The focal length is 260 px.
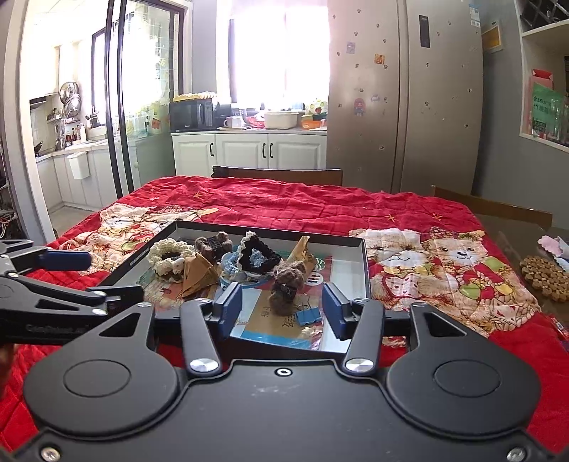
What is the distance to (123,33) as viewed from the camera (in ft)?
4.366

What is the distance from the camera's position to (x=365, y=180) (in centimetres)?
147.5

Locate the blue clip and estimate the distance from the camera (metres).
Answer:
(308, 316), 0.281 metres

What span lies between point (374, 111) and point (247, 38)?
1589mm

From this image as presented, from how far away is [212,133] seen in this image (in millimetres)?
2007

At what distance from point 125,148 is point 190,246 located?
1.876m

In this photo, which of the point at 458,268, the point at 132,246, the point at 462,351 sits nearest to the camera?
the point at 462,351

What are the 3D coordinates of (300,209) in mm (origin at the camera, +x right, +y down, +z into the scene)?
(39, -31, 579)

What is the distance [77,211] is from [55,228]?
1.553ft

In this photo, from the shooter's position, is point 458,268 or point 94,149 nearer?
point 458,268

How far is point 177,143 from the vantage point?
2138mm

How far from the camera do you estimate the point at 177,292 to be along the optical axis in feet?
1.067

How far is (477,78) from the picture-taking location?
3.354 feet

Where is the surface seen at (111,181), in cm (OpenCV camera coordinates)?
(-173.3, -43.4, 226.0)

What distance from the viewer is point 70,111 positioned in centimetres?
265.9

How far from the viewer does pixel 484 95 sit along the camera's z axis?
1.100 meters

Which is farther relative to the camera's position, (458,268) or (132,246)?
(132,246)

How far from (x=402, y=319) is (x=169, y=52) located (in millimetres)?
2781
